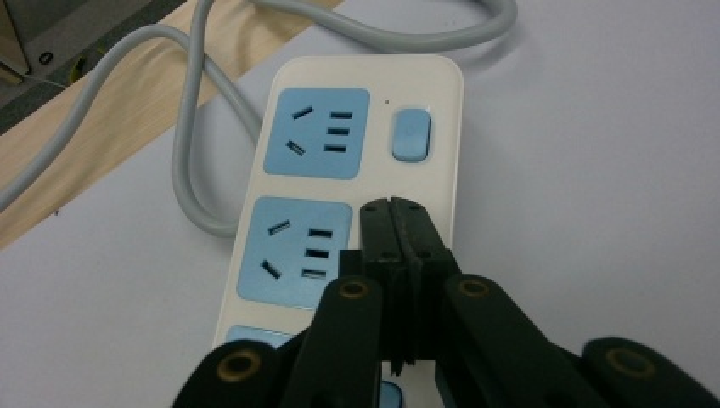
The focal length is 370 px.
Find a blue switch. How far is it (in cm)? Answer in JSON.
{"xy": [408, 135], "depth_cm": 12.0}
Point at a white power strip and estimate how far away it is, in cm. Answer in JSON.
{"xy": [340, 170], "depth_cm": 12.2}
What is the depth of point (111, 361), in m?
0.151
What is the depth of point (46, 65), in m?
1.190
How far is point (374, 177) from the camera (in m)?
0.120
